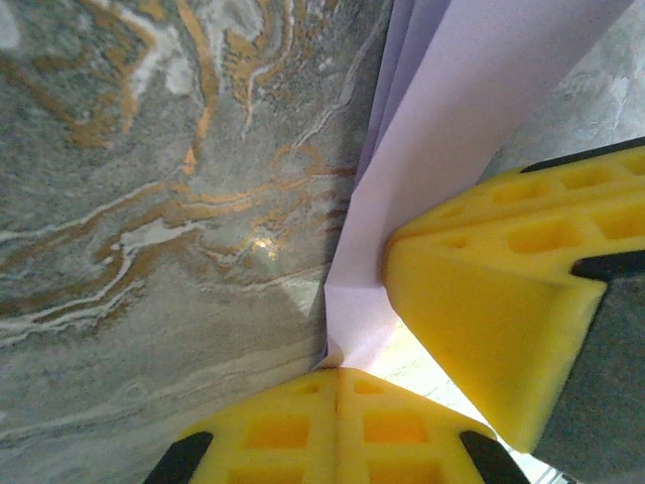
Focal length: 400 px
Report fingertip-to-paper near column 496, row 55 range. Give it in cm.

8.1 centimetres

